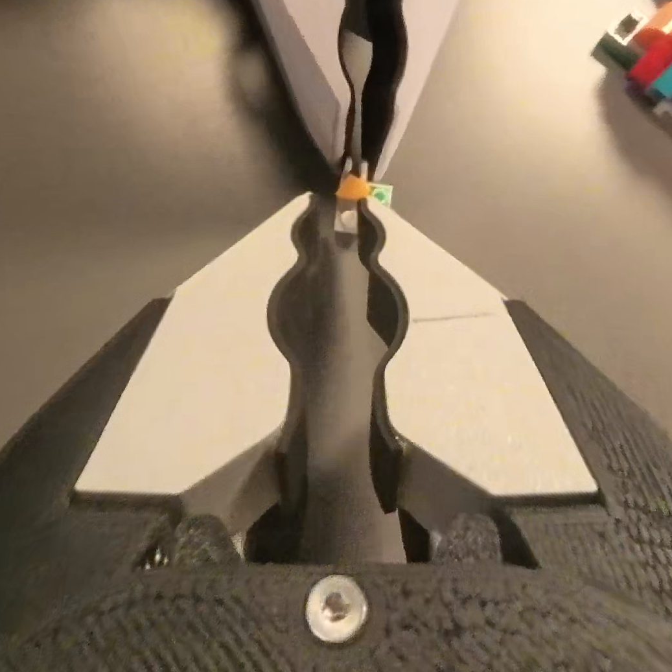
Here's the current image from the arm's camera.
> Find the real distance, not the image one, between point (x=186, y=51) and point (x=623, y=466). Answer in cm. Number only.
17.1
> Point (x=51, y=463) vs point (x=85, y=74): is the first one nearer the camera?
yes
> Along the viewing direction, how far away is point (x=623, y=466) (cm)? Number only.
7.1
> Looking at this photo, what's the depth of point (x=219, y=21) (cm)? Number only.
16.6
> Tell me if point (x=186, y=51) is nearer to the camera than 30 centimetres.
yes
